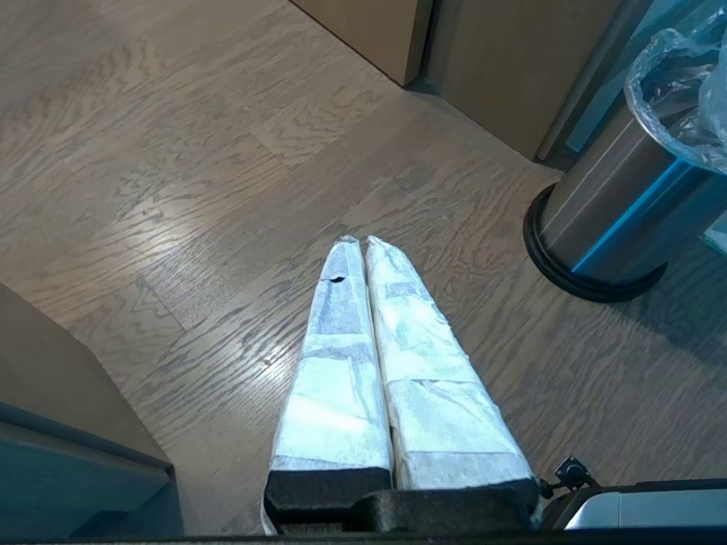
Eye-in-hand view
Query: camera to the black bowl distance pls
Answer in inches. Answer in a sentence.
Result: No black bowl in view, so I can't say.
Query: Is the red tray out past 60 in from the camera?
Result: No red tray in view, so I can't say.
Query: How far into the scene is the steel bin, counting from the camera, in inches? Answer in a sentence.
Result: The scene depth at the steel bin is 27.6 in.
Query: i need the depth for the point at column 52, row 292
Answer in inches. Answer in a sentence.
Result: Seen from the camera, the point at column 52, row 292 lies at a depth of 30.6 in.
